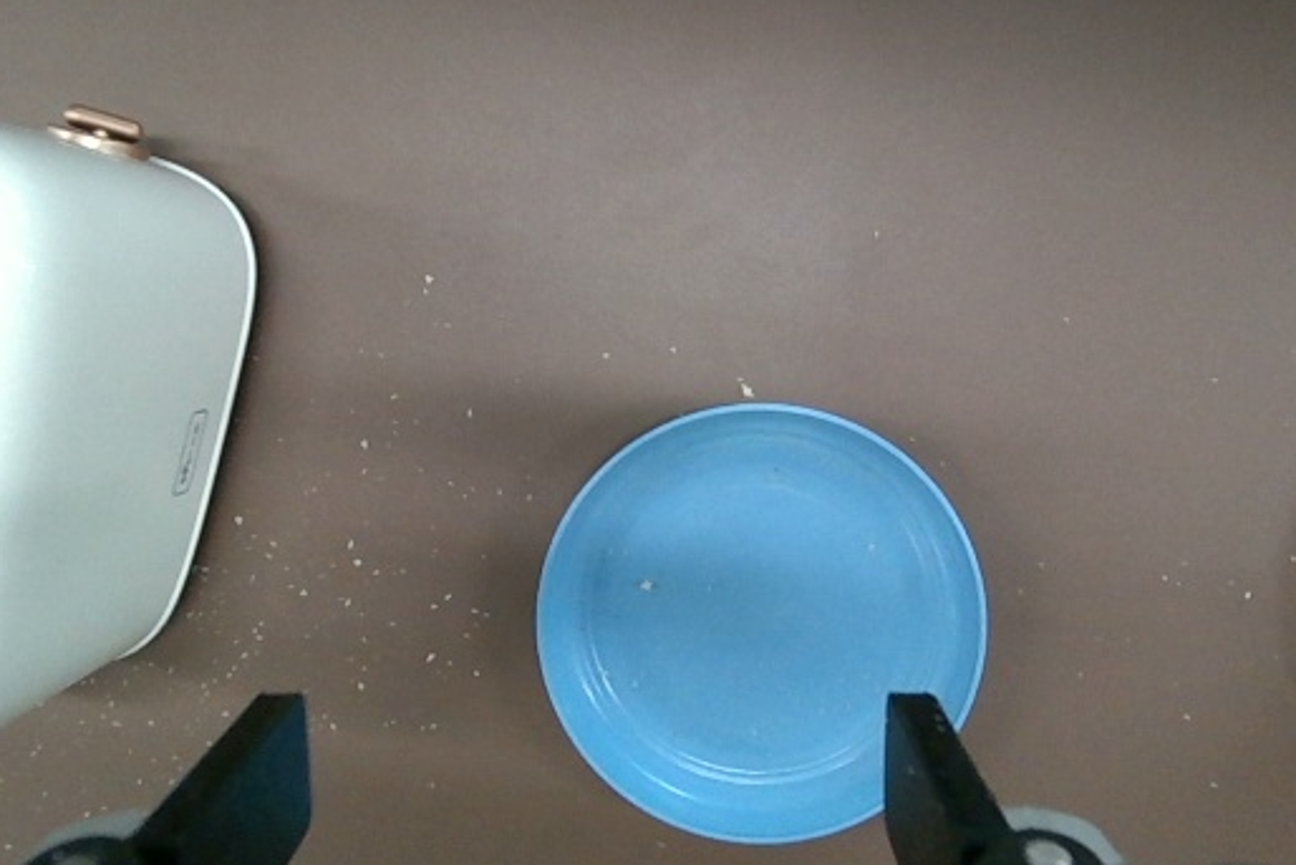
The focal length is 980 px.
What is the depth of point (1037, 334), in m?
0.448
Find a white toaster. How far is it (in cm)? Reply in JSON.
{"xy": [51, 283], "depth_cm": 30.4}
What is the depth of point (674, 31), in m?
0.445
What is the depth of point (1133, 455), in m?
0.450
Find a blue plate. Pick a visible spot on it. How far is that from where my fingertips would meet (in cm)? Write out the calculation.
Where the fingertips would meet: at (600, 713), depth ≈ 16.4 cm
Blue plate: at (762, 571), depth ≈ 44.7 cm
Forward = object depth − fingertip depth = 44.7 − 16.4 = 28.3 cm
Right of the fingertips ≈ 5.7 cm
Down from the fingertips ≈ 4.2 cm
Distance = √(forward² + right² + down²) = √(28.3² + 5.7² + 4.2²) = 29.2 cm
